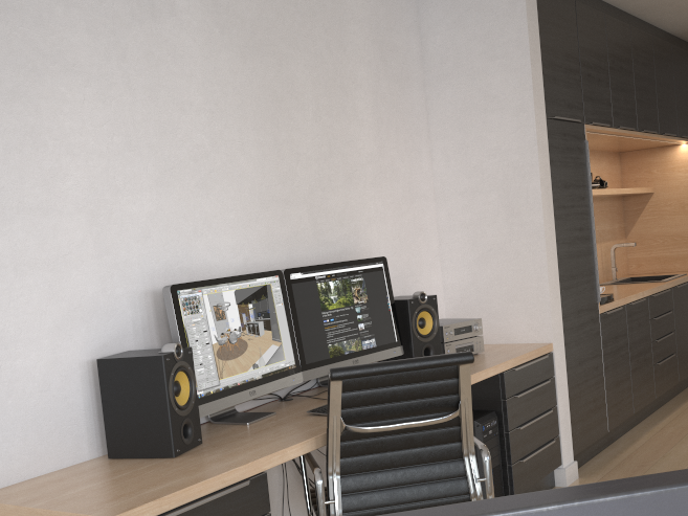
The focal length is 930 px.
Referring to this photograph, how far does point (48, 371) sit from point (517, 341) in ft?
8.93

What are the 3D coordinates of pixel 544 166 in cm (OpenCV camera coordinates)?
(102, -46, 480)

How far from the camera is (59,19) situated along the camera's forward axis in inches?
118

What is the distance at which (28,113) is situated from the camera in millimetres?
2872

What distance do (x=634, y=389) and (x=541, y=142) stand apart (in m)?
1.94

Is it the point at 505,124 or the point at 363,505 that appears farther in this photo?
the point at 505,124

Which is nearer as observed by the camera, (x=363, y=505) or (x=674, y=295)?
(x=363, y=505)

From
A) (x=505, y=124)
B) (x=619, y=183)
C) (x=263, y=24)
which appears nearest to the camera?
(x=263, y=24)

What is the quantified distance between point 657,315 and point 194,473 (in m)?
4.54

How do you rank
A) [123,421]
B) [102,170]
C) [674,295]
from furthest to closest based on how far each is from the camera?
[674,295] → [102,170] → [123,421]

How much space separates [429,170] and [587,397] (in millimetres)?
1530

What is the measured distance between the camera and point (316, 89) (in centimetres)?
420

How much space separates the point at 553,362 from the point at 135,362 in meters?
2.55

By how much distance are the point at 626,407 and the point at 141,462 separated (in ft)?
12.2

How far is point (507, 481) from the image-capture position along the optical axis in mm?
4265

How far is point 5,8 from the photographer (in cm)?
283

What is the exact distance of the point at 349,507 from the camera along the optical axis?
2929mm

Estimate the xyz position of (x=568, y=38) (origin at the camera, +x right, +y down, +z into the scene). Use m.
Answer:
(1.23, -1.20, 5.22)

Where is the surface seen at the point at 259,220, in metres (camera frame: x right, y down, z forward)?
(-0.35, -0.15, 3.79)

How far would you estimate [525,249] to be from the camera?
189 inches

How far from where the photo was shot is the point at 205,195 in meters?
3.53

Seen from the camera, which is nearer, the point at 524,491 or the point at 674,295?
the point at 524,491

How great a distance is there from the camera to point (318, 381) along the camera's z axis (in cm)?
402
